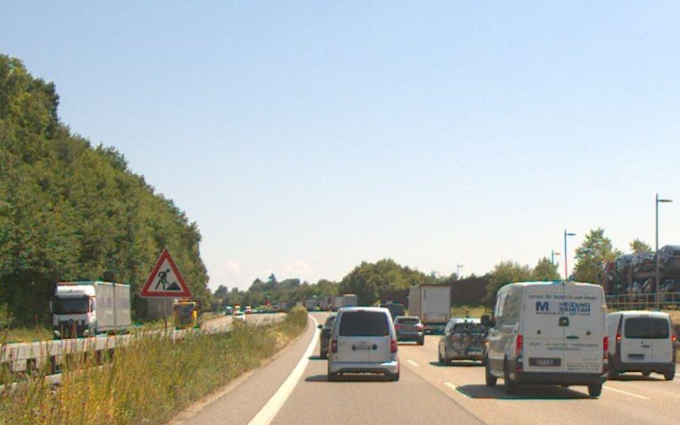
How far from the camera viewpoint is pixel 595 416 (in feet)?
73.0

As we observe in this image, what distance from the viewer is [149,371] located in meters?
21.6

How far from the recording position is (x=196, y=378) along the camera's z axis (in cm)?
2660

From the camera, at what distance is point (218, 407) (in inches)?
940

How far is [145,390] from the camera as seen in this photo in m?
20.4

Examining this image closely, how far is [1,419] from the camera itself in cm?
1217

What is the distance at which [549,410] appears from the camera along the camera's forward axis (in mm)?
23594

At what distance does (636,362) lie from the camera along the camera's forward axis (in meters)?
35.7

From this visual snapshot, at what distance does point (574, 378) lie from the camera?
2695 centimetres
